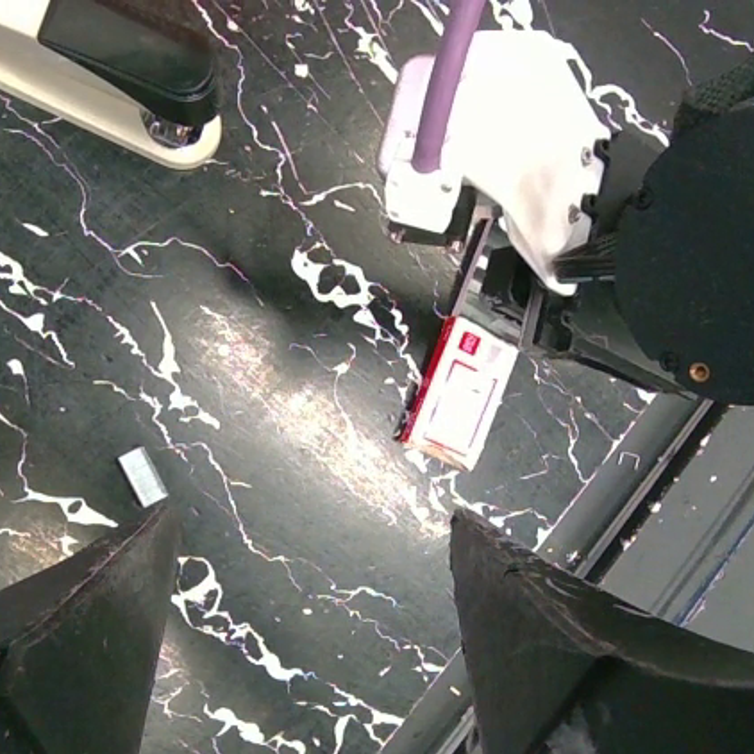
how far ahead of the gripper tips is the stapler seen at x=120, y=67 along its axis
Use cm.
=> Approx. 18.0cm.
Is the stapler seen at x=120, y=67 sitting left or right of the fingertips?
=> For the stapler seen at x=120, y=67, it's left.
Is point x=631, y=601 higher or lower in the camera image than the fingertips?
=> Point x=631, y=601 is lower in the camera image.
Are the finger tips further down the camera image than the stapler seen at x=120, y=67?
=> Yes.
